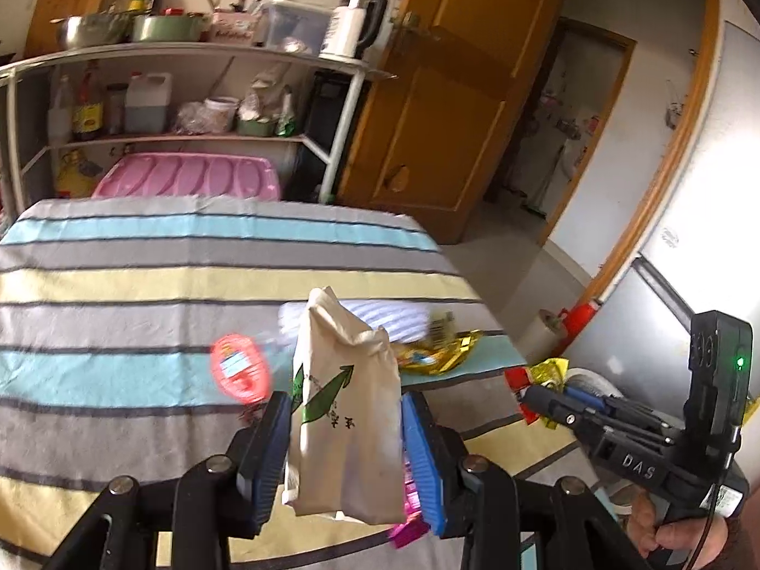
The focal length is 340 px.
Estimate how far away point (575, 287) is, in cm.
198.6
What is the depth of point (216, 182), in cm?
85.6
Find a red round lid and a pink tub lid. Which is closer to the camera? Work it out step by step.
Red round lid: pixel (241, 369), depth ≈ 20.3 cm
Pink tub lid: pixel (186, 183), depth ≈ 81.1 cm
Comparison: 20.3 < 81.1
Answer: red round lid
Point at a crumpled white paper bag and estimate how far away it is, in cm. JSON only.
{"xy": [345, 418], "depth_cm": 10.8}
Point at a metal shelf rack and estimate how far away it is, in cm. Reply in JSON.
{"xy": [185, 138], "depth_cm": 94.0}
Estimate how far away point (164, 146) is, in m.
0.96
